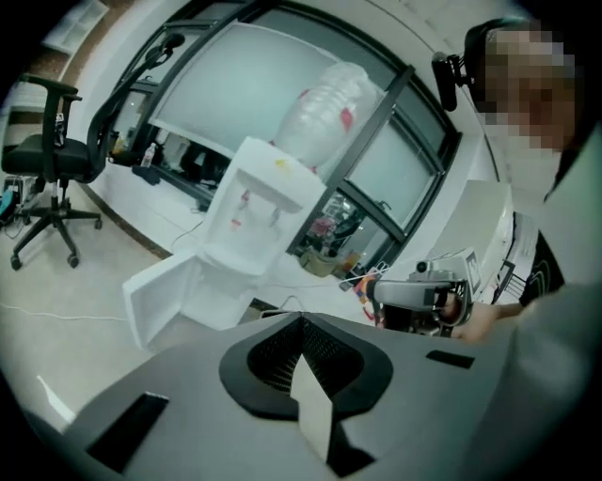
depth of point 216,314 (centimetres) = 60
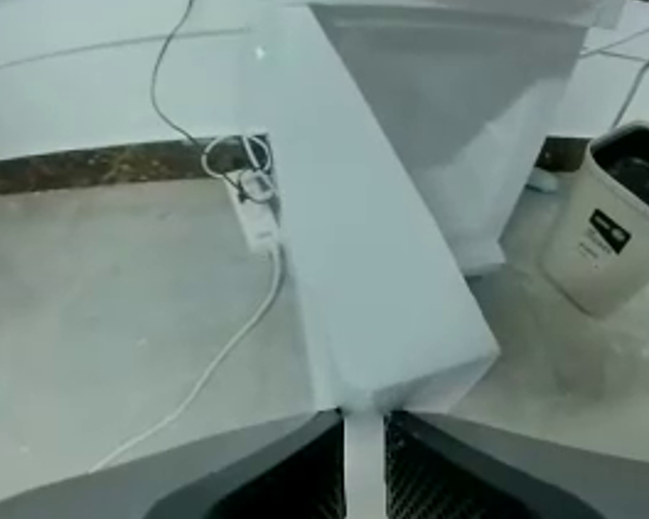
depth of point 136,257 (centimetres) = 60
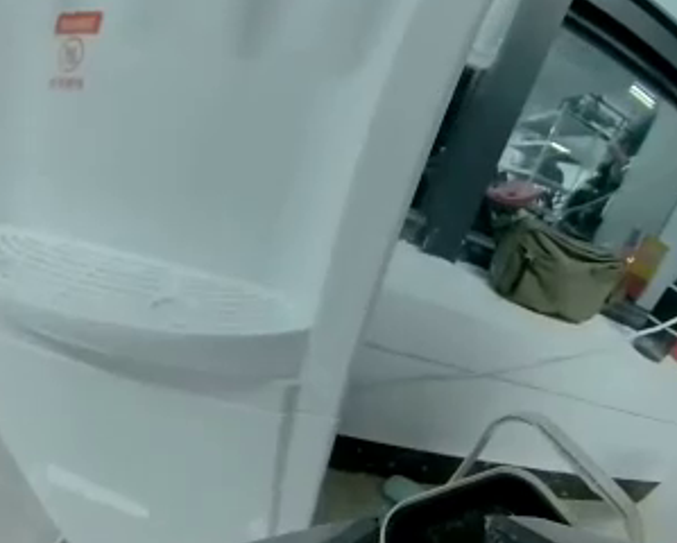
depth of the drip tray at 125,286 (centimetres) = 17
